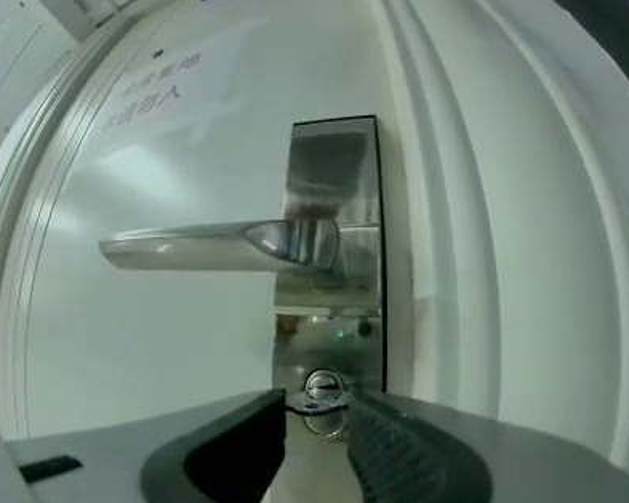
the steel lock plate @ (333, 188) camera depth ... 164 millimeters
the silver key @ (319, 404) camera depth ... 120 millimeters
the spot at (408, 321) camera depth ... 131 millimeters
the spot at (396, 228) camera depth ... 149 millimeters
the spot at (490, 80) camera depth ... 125 millimeters
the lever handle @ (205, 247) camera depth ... 99 millimeters
